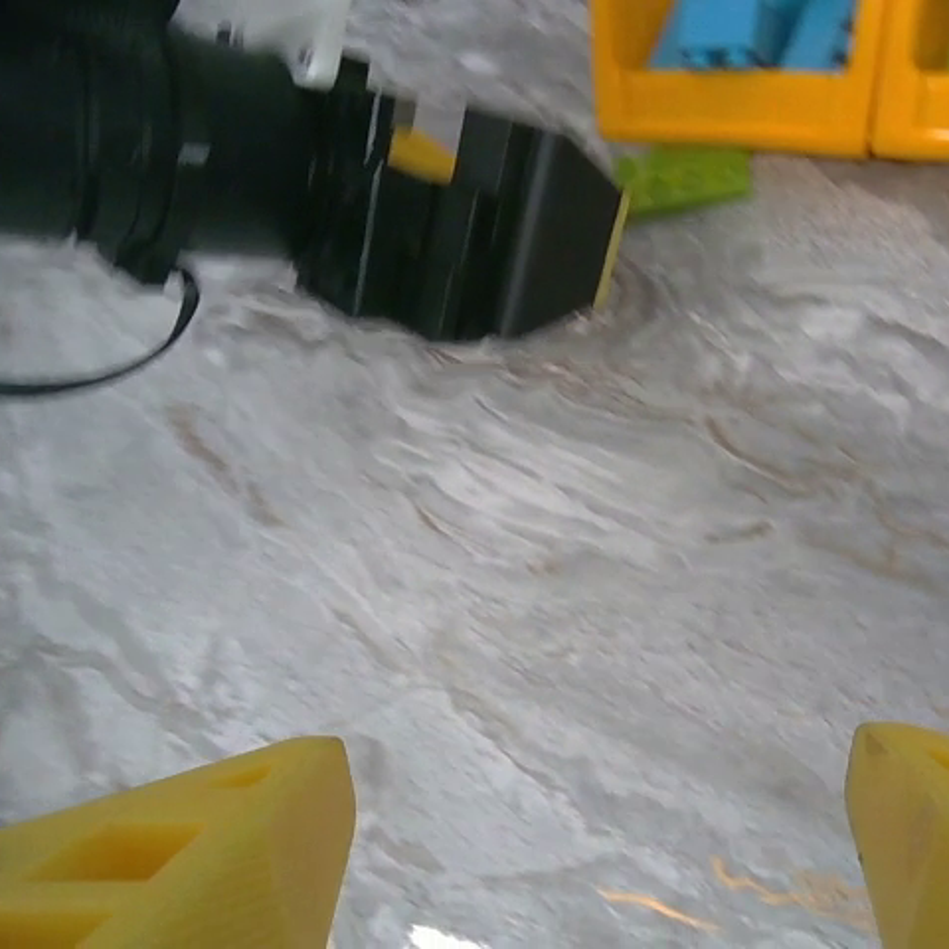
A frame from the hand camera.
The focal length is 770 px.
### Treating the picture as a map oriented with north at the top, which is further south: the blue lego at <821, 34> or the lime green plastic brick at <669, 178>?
the lime green plastic brick

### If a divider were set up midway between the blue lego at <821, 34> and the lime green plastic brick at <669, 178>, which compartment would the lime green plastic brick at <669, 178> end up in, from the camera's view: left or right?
left

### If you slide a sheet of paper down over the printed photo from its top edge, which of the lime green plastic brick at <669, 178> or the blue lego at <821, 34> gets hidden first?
the blue lego

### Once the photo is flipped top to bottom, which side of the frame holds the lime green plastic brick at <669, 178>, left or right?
right

